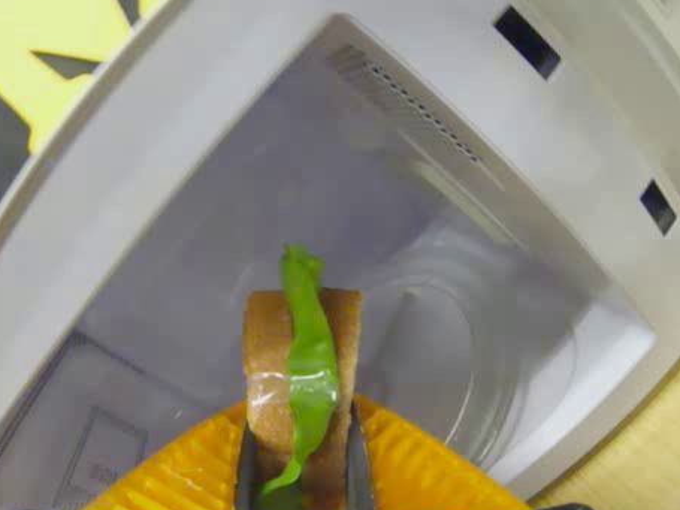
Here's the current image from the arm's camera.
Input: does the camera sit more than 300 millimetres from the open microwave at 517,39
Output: No.
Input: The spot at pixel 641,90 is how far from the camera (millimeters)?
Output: The picture puts the spot at pixel 641,90 at a depth of 106 millimetres.
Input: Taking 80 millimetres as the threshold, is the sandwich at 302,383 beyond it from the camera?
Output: Yes.
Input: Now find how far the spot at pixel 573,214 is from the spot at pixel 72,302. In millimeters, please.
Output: From the spot at pixel 72,302 to the spot at pixel 573,214 it is 146 millimetres.
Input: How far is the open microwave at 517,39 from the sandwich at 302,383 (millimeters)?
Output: From the open microwave at 517,39 to the sandwich at 302,383 it is 118 millimetres.
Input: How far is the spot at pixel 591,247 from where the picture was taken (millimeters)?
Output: The camera sees the spot at pixel 591,247 at a depth of 141 millimetres.
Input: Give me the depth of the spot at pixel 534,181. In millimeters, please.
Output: The distance between the lens and the spot at pixel 534,181 is 127 millimetres.
